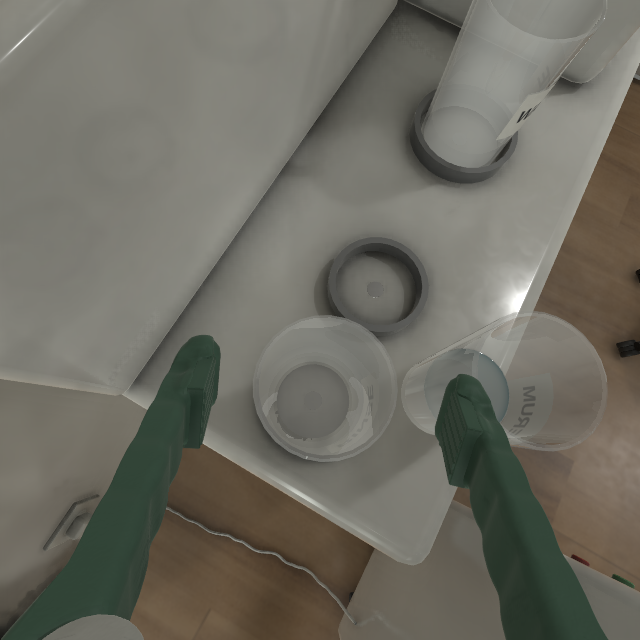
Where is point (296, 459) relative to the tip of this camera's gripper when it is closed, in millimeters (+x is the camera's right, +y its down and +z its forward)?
(-25, 87, 156)

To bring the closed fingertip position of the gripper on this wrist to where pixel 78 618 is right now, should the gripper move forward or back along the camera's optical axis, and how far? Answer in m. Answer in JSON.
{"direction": "back", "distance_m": 0.110}

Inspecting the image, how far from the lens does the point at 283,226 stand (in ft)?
1.26

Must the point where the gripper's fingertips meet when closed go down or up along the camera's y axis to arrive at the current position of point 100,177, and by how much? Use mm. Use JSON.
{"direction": "up", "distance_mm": 98}

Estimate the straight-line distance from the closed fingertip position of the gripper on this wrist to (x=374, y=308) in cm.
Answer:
20.4

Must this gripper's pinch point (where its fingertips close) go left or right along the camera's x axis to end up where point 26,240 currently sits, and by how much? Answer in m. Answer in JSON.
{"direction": "left", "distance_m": 0.128}

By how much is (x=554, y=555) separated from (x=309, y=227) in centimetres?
33.5

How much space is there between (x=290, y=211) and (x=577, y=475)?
1139 mm

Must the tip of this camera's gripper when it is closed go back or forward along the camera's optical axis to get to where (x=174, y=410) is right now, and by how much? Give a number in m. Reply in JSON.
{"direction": "back", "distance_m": 0.052}

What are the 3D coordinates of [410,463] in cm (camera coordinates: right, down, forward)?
(7.8, 12.3, 33.5)

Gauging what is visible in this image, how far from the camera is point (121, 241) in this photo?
221mm

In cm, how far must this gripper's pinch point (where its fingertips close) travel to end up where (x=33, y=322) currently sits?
14.9

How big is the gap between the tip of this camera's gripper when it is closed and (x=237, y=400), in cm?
18.6

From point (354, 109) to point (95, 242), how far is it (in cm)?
33.0

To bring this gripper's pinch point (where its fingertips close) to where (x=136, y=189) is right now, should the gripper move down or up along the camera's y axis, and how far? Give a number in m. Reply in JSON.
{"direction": "up", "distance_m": 0.101}

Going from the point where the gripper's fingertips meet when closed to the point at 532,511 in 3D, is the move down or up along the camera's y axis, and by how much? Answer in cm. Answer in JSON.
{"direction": "down", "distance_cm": 2.0}

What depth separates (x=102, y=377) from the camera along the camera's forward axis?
0.917ft

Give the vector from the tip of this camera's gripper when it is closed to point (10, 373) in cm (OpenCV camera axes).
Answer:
(-16.1, -0.4, 2.2)

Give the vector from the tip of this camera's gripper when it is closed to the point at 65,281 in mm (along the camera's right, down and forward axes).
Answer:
(-133, -50, 23)

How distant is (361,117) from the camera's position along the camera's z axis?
0.42m
